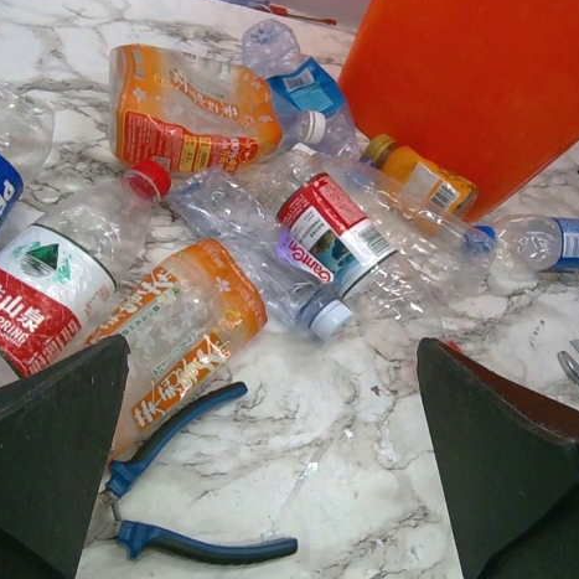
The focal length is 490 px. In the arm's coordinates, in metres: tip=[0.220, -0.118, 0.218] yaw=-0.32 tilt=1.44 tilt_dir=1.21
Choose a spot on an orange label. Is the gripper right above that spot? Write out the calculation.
Orange label: at (159, 77)
Going straight down, the gripper lands at: (179, 476)
Offset right in the image ≈ -0.064 m
Offset up in the image ≈ 0.294 m
Image right, in the arm's axes = (cos(yaw), sin(yaw)) = (cos(-0.32), sin(-0.32)) = (0.949, -0.315)
Image up, in the arm's axes = (-sin(yaw), cos(yaw)) = (0.315, 0.949)
Move = offset right × image right + offset up × image up = -0.064 × (0.949, -0.315) + 0.294 × (0.315, 0.949) = (0.032, 0.299) m
Target = tip + move = (0.220, -0.118) + (0.032, 0.299) = (0.252, 0.181) m
Length of the move = √(0.032² + 0.299²) = 0.301 m
Lined up (within 0.02 m)? 0.301 ≥ 0.02, so no
